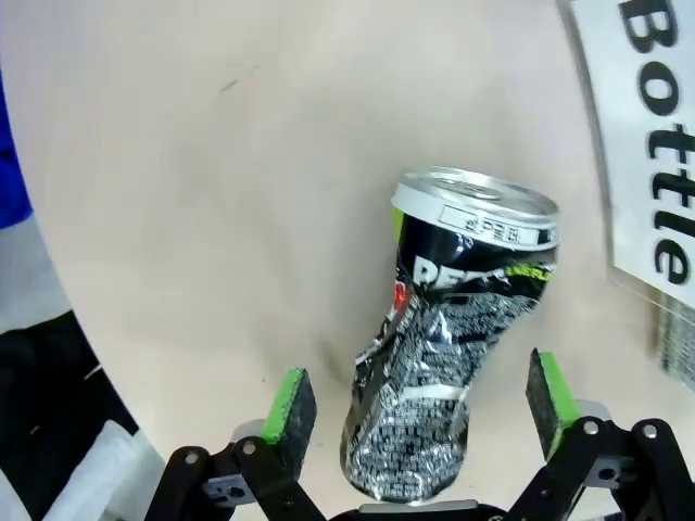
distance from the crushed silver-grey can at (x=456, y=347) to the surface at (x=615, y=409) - 5.3 in.
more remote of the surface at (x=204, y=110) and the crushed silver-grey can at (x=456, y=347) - The surface at (x=204, y=110).
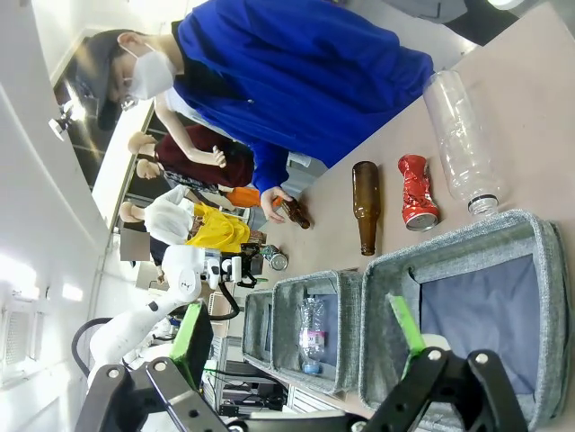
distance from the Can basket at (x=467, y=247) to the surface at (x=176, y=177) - 85.6 in.
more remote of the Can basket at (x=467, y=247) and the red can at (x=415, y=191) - The red can.
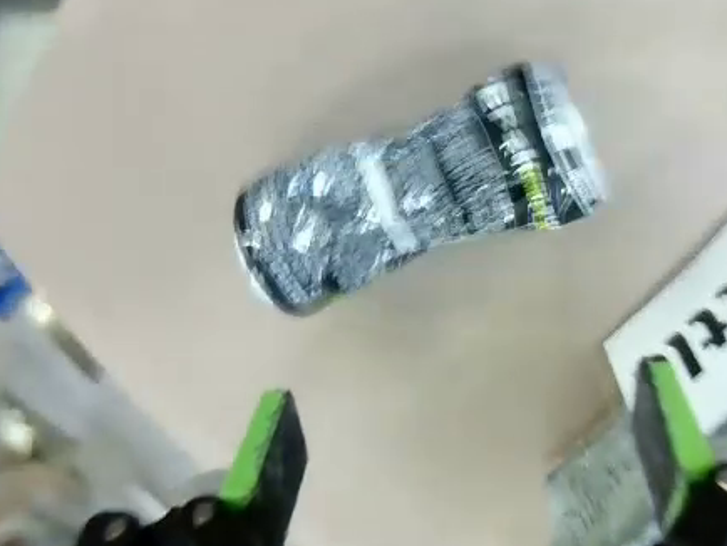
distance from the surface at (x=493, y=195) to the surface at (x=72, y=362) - 58.0 in.
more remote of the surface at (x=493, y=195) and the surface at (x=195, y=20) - The surface at (x=195, y=20).
